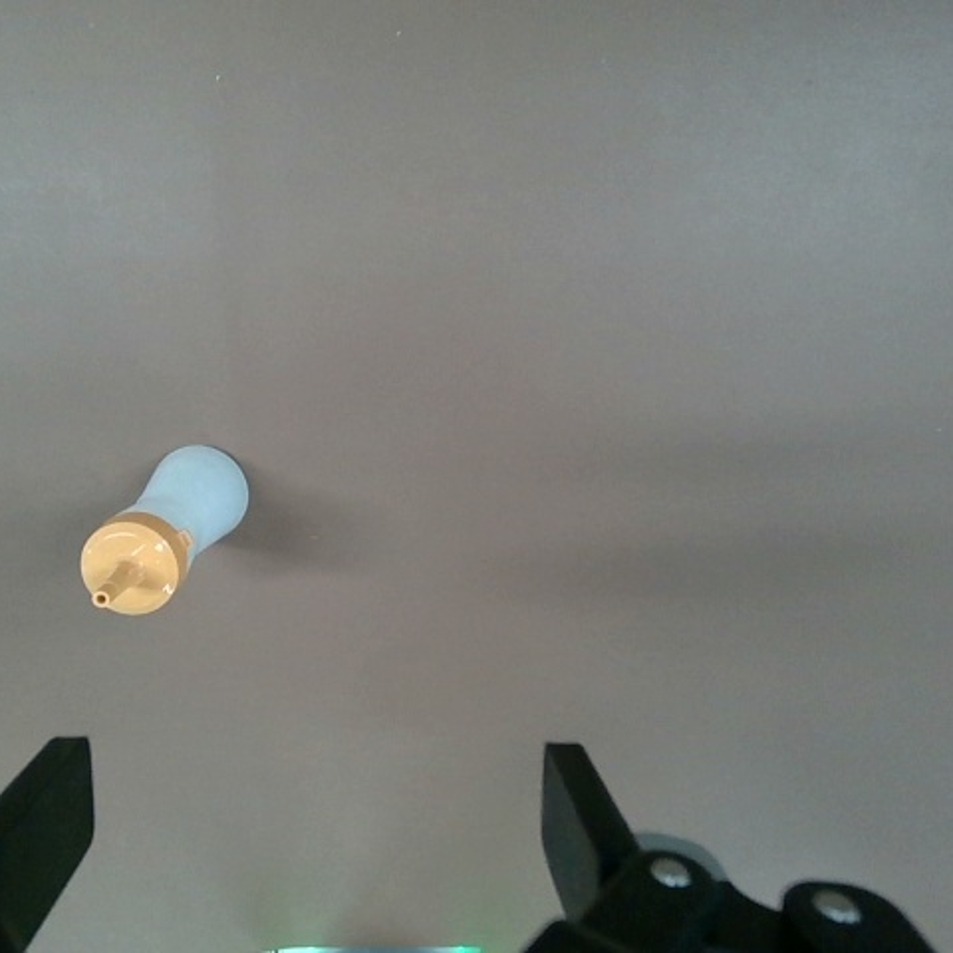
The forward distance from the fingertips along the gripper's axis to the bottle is 9 inches.
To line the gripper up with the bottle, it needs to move 4 inches to the left.
